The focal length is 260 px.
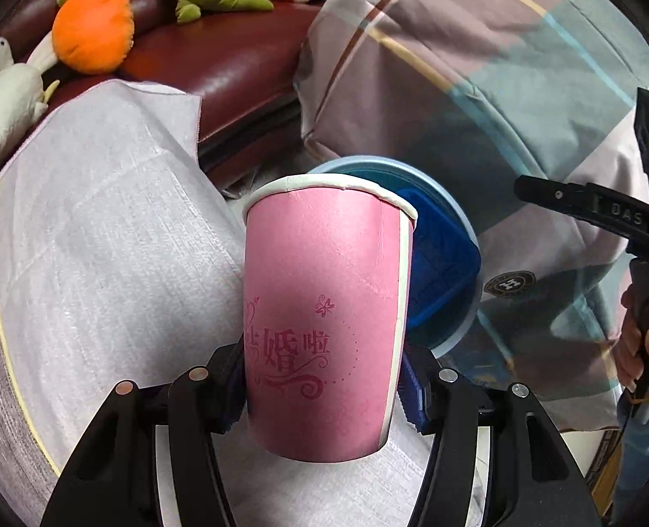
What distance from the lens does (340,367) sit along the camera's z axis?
7.1cm

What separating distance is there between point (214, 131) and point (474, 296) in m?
0.459

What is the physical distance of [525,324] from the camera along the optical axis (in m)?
0.317

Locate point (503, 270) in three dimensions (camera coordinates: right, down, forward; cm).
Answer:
(23.3, 1.0, 28.5)

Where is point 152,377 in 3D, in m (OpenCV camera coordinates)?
(-0.106, 0.071, 0.124)

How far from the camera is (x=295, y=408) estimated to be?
2.73 inches

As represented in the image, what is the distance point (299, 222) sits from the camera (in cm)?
7.7

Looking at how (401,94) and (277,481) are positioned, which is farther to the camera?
(401,94)

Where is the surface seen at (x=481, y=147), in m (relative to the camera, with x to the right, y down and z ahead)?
(0.176, -0.129, 0.234)

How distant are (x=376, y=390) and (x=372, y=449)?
0.95 inches

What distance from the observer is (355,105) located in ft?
0.992

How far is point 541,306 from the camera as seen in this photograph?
28.2 centimetres

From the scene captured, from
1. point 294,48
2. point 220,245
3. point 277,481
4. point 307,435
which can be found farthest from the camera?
point 294,48

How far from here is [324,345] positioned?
7.1cm

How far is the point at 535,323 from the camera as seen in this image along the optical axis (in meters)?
0.291

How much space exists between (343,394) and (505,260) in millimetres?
306

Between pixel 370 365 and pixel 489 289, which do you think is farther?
pixel 489 289

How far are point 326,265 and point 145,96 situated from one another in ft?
1.376

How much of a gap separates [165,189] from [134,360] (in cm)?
12.6

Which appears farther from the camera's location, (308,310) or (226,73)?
(226,73)

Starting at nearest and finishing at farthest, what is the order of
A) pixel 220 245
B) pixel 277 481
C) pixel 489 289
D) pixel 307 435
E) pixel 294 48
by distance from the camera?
pixel 307 435, pixel 277 481, pixel 220 245, pixel 489 289, pixel 294 48

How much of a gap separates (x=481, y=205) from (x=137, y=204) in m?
0.363

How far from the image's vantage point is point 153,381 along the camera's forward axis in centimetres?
12.4
